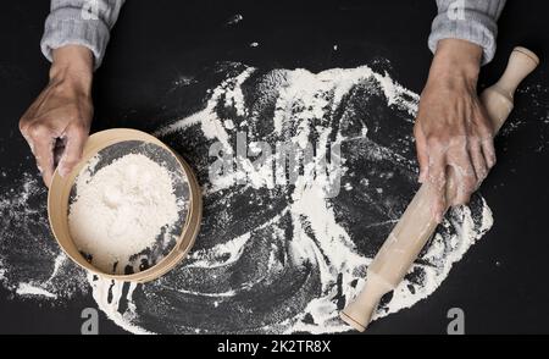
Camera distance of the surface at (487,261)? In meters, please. The estimated depth of the surface at (487,261) from the camera is 1.37 m.
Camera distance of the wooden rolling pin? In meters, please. The estimated depth of the wooden rolling pin from the camera is 1.31 m.
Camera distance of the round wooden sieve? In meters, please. The estimated depth of the round wooden sieve from the camera is 1.37 m.
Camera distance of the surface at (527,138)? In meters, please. The estimated depth of the surface at (527,138) from the camera is 1.38 m.
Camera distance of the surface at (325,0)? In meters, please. The estimated depth of the surface at (325,0) from the camera is 1.43 m.
